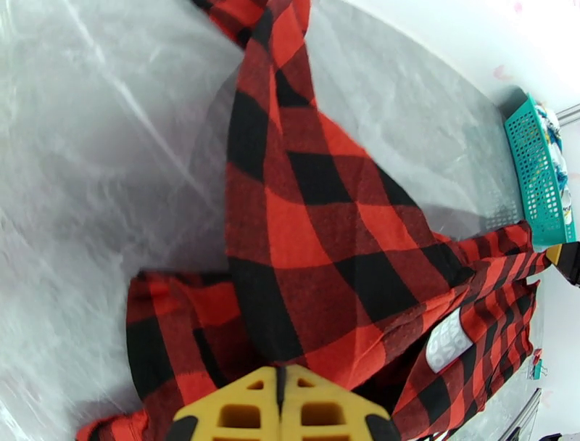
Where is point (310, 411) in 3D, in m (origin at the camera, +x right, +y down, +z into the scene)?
(0.008, 0.048, 0.068)

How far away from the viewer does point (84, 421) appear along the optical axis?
0.403ft

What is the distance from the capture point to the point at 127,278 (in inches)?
6.22

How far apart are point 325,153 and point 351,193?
0.116 feet

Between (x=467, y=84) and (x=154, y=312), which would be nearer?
(x=154, y=312)

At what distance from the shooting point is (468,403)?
0.240 metres

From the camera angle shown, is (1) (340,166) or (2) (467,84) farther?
(2) (467,84)

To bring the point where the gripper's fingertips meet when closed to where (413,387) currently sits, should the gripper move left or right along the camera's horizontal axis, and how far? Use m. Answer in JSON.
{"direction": "right", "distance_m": 0.113}

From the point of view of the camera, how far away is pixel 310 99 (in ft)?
0.737

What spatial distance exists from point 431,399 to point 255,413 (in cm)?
22.9

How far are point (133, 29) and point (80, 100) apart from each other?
80 millimetres

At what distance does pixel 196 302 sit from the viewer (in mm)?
162

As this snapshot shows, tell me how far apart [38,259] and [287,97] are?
0.672 ft

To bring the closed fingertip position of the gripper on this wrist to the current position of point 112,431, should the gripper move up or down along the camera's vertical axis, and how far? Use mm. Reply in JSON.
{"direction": "down", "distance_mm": 64}

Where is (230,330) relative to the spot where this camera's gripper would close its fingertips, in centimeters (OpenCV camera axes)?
(-3.1, 0.9, 7.1)

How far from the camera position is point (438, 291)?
0.221 metres

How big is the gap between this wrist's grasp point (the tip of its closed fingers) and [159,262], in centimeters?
11.1

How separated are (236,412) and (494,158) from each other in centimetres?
55.6

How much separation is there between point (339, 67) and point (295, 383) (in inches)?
11.39

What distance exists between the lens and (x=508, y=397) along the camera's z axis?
1.154 feet

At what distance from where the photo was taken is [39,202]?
0.138 meters

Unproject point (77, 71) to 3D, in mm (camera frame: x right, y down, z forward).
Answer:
(-148, -113, 158)

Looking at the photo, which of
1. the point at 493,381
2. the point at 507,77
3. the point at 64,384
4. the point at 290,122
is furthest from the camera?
the point at 507,77

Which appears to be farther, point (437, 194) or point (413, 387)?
point (437, 194)

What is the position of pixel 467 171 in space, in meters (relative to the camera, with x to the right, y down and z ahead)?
(0.258, -0.077, 0.357)

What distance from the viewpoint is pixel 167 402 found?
130 millimetres

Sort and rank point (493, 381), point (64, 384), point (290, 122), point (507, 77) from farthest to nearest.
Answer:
point (507, 77) > point (493, 381) > point (290, 122) > point (64, 384)
